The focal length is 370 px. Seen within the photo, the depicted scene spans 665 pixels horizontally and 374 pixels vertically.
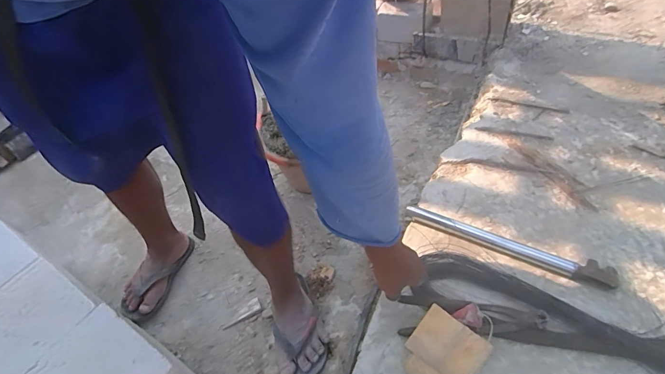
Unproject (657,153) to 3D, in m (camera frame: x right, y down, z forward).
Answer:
(0.700, -0.072, 0.776)

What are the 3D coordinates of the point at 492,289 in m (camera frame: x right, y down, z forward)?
(0.267, 0.171, 0.610)

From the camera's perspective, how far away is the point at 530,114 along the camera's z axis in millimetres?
908

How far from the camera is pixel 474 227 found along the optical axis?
689mm

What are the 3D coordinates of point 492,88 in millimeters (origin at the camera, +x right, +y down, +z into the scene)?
(441, -270, 1006)

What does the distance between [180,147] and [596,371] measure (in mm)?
654

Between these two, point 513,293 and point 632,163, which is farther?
point 632,163

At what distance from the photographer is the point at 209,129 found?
452 millimetres

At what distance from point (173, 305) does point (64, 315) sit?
24.7cm

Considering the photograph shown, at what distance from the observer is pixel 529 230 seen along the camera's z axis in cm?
68.6

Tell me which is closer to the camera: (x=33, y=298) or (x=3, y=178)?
(x=33, y=298)

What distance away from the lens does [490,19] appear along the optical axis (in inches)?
41.50

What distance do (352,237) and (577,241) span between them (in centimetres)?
47.0

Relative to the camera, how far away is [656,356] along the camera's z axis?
51.7 cm

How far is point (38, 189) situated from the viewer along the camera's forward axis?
3.894ft

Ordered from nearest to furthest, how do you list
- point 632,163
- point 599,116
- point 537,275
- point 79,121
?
point 79,121 → point 537,275 → point 632,163 → point 599,116

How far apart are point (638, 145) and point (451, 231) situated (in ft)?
1.611

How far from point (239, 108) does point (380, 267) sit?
0.943ft

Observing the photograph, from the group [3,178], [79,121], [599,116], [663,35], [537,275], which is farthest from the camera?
[3,178]

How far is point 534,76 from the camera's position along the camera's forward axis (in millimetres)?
993

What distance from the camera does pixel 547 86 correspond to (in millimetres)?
965

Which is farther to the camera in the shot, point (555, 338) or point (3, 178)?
point (3, 178)

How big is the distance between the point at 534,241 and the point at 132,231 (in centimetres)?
99.5
